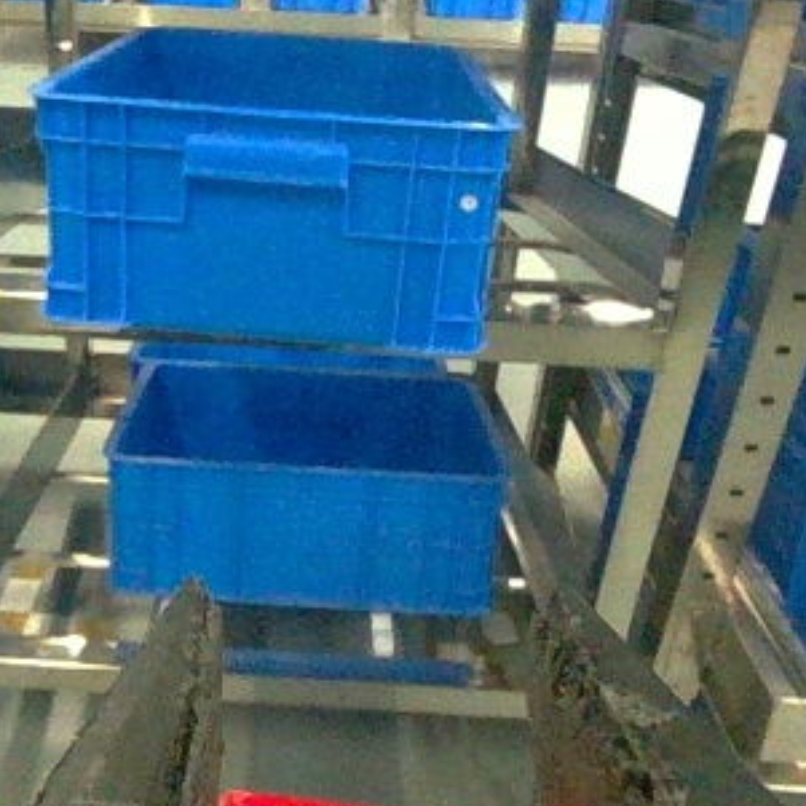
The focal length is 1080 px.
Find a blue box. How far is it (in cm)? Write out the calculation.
Position in the image: (215, 159)
Opposite edges: (48, 168), (499, 205)
Size in the image = sqrt((499 - 48)^2 + (205 - 168)^2) = 453 px
Actual size ≈ 30.4 cm
Distance from the camera = focal length * actual size / size in the image = 1080 * 30.4 / 453 = 72.5 cm
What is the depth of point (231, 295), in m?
0.74
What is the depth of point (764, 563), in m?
1.13
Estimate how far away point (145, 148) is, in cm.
70.0
